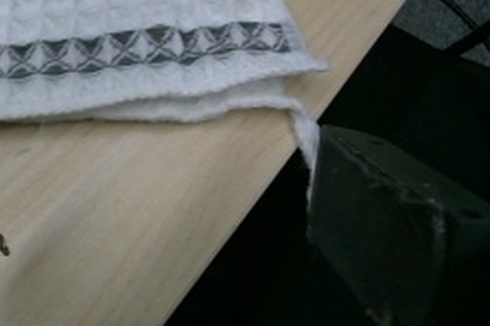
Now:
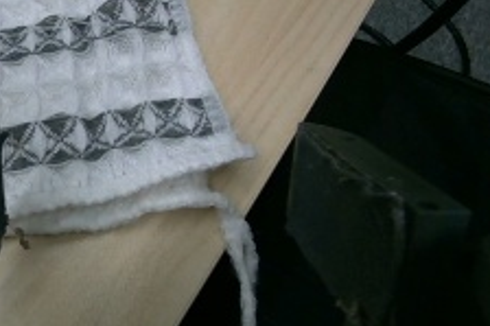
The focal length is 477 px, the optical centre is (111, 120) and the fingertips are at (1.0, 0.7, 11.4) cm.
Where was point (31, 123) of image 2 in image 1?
[135, 31]
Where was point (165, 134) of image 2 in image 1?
[249, 47]
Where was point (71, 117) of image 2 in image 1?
[170, 27]
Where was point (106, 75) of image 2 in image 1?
out of view
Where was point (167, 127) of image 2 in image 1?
[251, 43]
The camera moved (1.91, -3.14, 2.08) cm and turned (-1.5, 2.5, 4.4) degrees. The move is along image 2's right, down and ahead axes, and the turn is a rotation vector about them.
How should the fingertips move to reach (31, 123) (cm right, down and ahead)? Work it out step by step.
In image 1: (135, 31)
Lens distortion: small
Corrected for the turn = (135, 31) rotated by (1.5, -2.5, -4.4) degrees = (107, 17)
Disparity in y = 17 - 123 = -106 px
Pixels from centre = 17 - 120 = -103 px
Depth = (focal length * move down - pixels from centre * move ahead) / disparity = (477 * (-3.14) - (-103) * 2.08) / (-106) = (-1497.78 - (-214.24)) / (-106) = -1283.54 / (-106) = 12.1 cm
Right of the camera = (x - centre x) * depth / focal length = (31 - 111) * 12.1 / 477 = -2.0 cm
Down from the camera = (y - centre y) * depth / focal length = (123 - 120) * 12.1 / 477 = 0.1 cm
From the fingertips = (right, down, depth) - fingertips = (-2.0, 0.1, 12.1) - (1.0, 0.7, 11.4) = (-3.0, -0.6, 0.7) cm
Would closing now pinch that exact spot? maybe
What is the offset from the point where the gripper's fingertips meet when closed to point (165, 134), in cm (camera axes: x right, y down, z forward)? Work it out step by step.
In image 1: (249, 47)
Lens distortion: small
Corrected for the turn = (249, 47) rotated by (1.5, -2.5, -4.4) degrees = (221, 26)
Disparity in y = 26 - 134 = -108 px
Pixels from centre = 26 - 120 = -94 px
Depth = (focal length * move down - pixels from centre * move ahead) / disparity = (477 * (-3.14) - (-94) * 2.08) / (-108) = (-1497.78 - (-195.52)) / (-108) = -1302.26 / (-108) = 12.1 cm
Right of the camera = (x - centre x) * depth / focal length = (165 - 111) * 12.1 / 477 = 1.4 cm
Down from the camera = (y - centre y) * depth / focal length = (134 - 120) * 12.1 / 477 = 0.4 cm
From the fingertips = (right, down, depth) - fingertips = (1.4, 0.4, 12.1) - (1.0, 0.7, 11.4) = (0.4, -0.3, 0.7) cm
Would closing now pinch that exact spot? maybe
